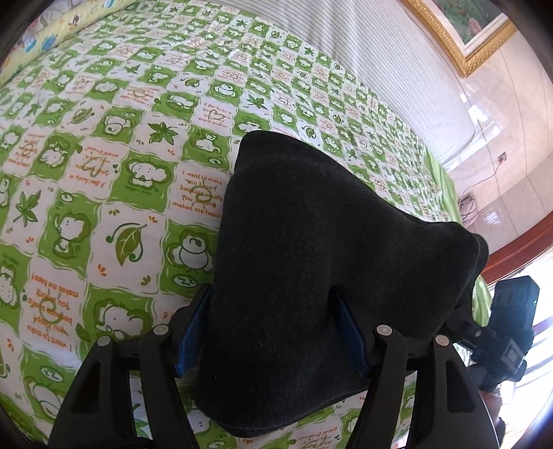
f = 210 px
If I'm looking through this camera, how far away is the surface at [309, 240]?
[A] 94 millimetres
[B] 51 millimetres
A

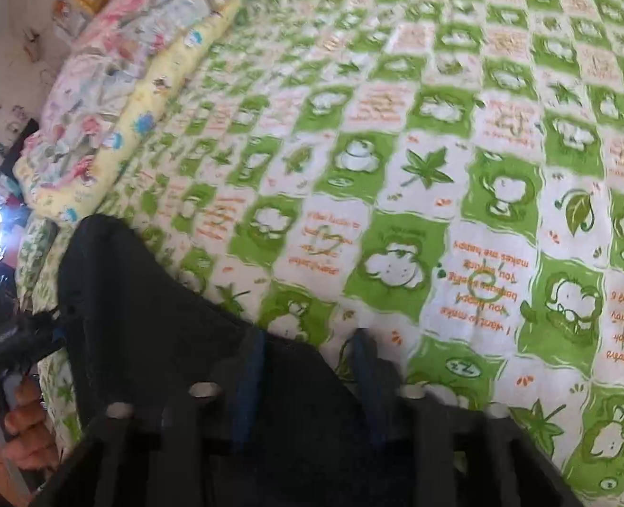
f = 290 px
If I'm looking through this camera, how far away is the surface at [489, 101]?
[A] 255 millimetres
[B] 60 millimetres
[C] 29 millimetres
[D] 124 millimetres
D

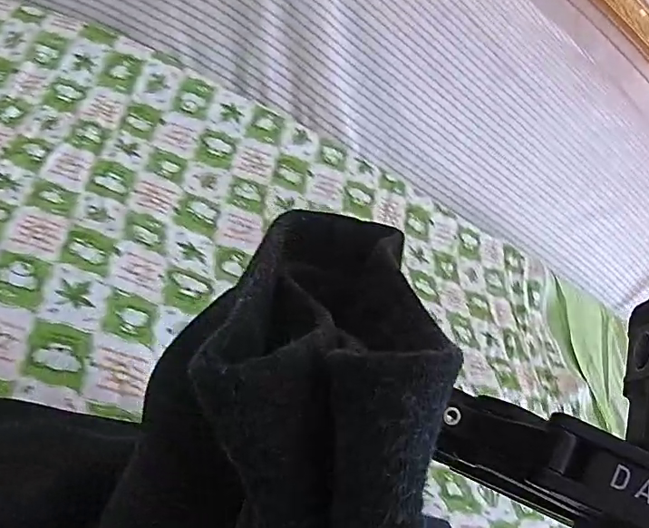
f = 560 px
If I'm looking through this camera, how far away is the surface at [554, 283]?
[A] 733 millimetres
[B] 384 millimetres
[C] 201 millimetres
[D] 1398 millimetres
A

